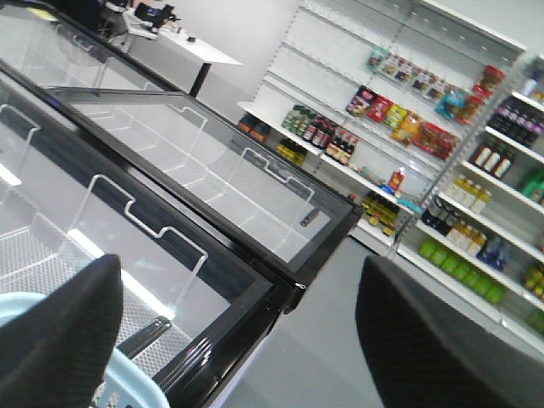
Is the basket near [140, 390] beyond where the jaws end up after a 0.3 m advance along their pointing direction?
No.
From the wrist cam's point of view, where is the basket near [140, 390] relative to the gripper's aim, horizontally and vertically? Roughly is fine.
0.09 m to the left, then 0.24 m down.
